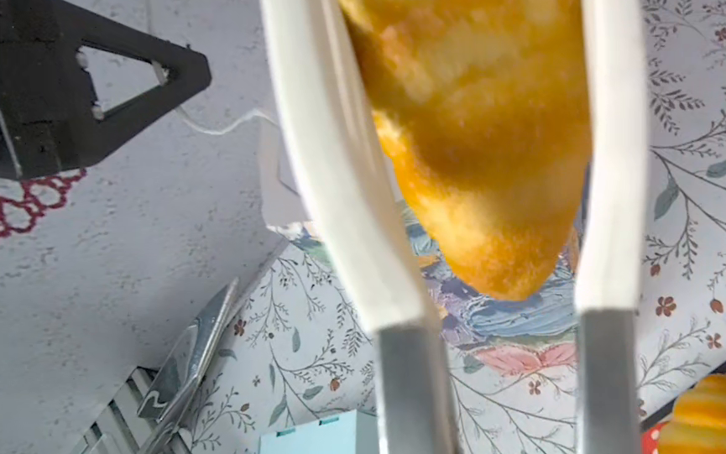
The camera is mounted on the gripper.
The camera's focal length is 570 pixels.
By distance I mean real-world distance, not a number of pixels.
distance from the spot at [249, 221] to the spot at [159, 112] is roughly 16.5 in
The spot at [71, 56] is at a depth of 11.3 in.
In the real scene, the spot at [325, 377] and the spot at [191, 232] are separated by 9.2 in, point to point.
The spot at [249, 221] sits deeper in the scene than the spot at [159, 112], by 16.3 in.
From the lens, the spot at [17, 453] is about 28.3 in away.
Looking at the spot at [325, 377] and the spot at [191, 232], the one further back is the spot at [191, 232].
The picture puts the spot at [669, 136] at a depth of 17.9 in.
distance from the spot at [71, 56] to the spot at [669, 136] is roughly 16.6 in
